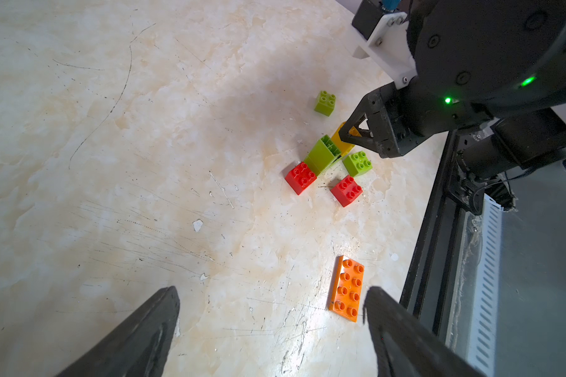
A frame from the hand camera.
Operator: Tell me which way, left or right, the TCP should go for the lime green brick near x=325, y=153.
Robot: right
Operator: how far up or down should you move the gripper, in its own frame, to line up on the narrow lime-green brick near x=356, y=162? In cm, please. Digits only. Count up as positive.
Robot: -3.9
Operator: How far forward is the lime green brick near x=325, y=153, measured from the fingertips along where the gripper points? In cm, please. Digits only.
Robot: 20.4
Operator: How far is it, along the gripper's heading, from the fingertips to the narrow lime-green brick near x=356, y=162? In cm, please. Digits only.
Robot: 24.7
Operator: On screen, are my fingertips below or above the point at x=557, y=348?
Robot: above
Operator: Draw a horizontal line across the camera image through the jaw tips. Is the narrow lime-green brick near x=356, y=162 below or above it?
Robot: above
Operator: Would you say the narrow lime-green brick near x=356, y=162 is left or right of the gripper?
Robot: right
